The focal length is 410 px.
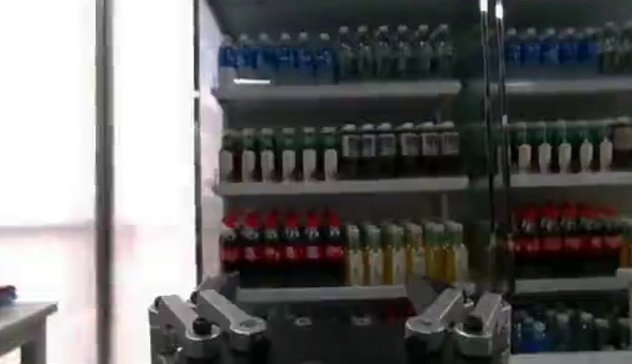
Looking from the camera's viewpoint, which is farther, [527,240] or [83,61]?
[83,61]

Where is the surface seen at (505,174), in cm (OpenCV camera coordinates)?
(60.0, -2.4, 131.8)

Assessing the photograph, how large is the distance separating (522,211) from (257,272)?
0.962m

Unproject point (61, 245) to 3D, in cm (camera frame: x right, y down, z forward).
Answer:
(-125.7, 31.2, 196.3)

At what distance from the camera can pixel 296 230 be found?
4.673 feet

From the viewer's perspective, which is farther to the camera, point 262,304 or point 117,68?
point 117,68

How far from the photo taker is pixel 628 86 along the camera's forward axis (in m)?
1.487

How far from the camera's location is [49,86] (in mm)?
1987

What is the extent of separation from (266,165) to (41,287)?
1407 mm

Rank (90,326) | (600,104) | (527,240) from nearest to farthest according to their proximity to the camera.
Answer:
1. (527,240)
2. (600,104)
3. (90,326)

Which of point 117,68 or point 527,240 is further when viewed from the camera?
point 117,68

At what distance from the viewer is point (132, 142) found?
1976 millimetres

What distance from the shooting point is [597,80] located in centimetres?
148.4

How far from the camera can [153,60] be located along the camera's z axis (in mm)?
1982

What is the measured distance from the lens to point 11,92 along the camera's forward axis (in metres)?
1.982

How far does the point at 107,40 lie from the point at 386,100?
4.672 feet

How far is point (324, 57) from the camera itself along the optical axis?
59.15 inches

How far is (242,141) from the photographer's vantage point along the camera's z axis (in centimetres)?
144.8

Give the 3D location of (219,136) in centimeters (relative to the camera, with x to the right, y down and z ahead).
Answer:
(-35.9, -16.9, 149.9)

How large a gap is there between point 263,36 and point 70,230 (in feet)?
4.471

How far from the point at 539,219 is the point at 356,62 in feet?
2.813

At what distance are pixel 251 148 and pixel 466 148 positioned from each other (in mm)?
757

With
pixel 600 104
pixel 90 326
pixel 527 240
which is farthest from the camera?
pixel 90 326
